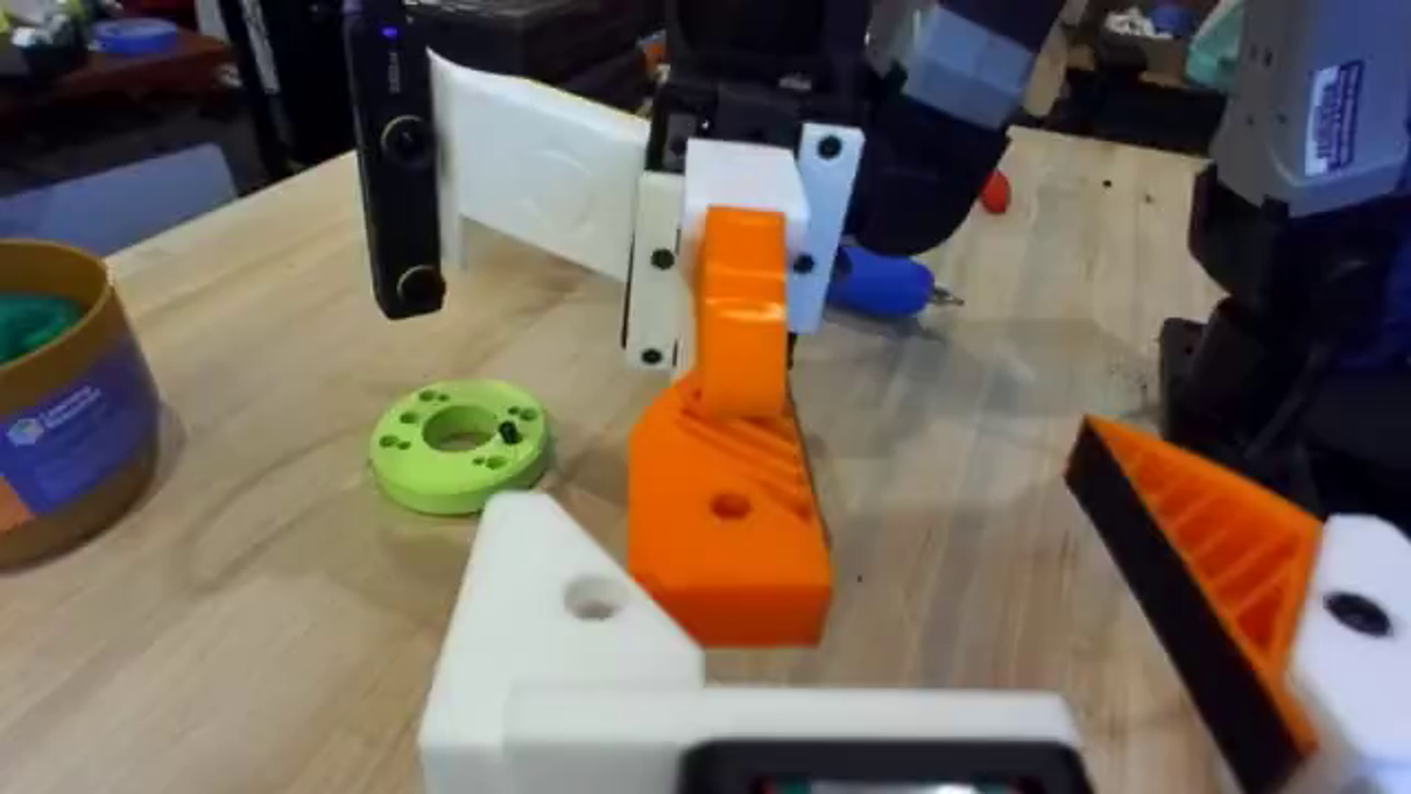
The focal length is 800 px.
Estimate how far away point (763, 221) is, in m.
0.200
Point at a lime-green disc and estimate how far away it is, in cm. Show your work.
Position in the image: (457, 448)
Endpoints: (369, 454), (547, 442)
Span in the image = √((547 - 369)² + (454 - 442)²) = 178 px
True span ≈ 8.6 cm
Distance = focal length · true span / span in the image = 800 · 8.6 / 178 = 38.7 cm
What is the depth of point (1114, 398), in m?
0.490
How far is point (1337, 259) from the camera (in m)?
0.367
